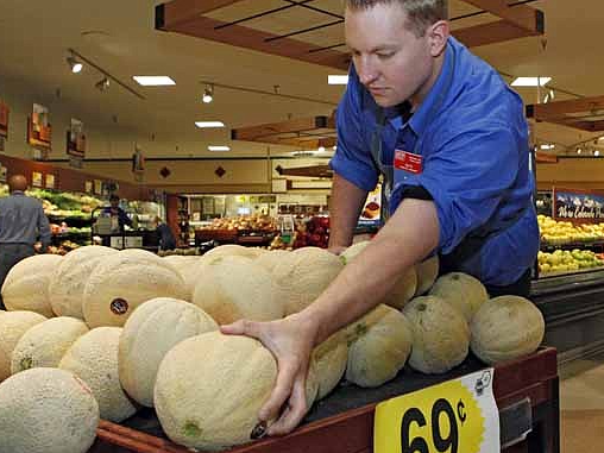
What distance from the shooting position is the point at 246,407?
37.8 inches

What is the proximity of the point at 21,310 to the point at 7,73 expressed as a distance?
10.8 meters

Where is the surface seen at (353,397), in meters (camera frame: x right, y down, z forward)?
(0.09, 0.30, 1.24)

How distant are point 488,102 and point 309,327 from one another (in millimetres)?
664

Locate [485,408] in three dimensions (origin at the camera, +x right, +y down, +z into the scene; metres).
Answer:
(0.36, 0.35, 1.37)

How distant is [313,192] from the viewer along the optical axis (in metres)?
24.0

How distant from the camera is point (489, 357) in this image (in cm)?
153

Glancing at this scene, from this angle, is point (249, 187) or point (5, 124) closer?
point (5, 124)

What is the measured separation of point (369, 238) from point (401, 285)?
2.06 ft

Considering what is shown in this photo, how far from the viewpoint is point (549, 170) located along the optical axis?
22354 mm

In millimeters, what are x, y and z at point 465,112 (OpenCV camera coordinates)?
(329, -230, 1426)

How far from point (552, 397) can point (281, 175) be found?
68.1ft

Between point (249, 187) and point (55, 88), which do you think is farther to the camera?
point (249, 187)

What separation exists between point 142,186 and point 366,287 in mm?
18255

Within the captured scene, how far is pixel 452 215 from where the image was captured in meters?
1.30

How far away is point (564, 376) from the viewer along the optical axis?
17.1 ft

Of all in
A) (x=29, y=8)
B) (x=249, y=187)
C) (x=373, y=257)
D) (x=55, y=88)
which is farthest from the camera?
(x=249, y=187)

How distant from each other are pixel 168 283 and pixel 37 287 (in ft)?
1.09

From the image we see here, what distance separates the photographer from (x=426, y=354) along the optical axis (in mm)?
1412

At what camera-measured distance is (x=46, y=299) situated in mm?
1485

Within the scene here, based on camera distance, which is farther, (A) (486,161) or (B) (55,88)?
(B) (55,88)

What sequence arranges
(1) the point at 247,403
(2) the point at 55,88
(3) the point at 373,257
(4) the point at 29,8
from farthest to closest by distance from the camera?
(2) the point at 55,88, (4) the point at 29,8, (3) the point at 373,257, (1) the point at 247,403

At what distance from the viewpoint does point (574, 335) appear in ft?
18.3
